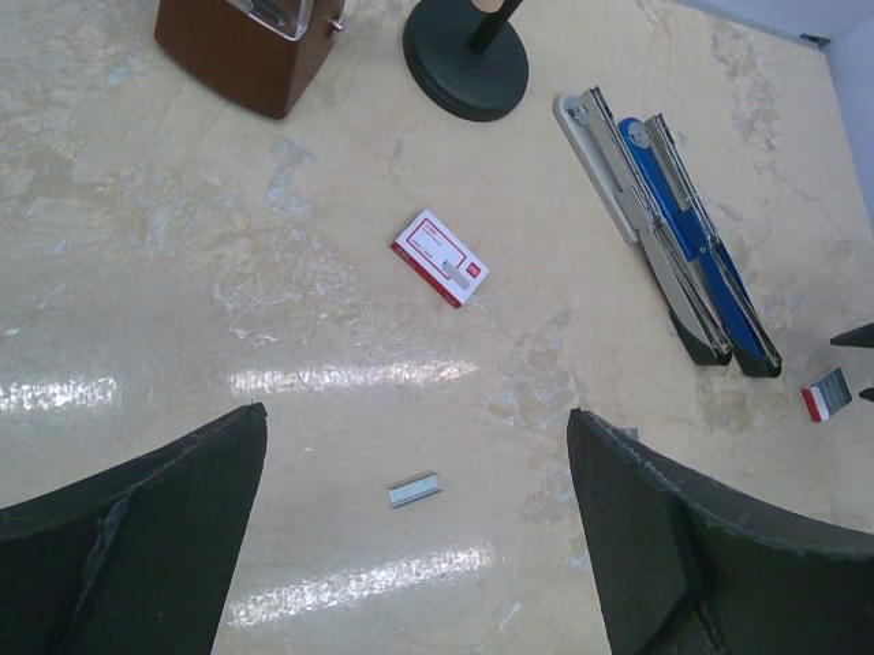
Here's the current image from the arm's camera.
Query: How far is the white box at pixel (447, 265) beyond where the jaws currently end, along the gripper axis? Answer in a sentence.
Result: Ignoring sideways offset, the white box is ahead of the fingertips along the approach axis by 0.218 meters.
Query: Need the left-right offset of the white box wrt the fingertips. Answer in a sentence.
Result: Centering the tool tip on the white box calls for a sideways translation of 0.011 meters to the right.
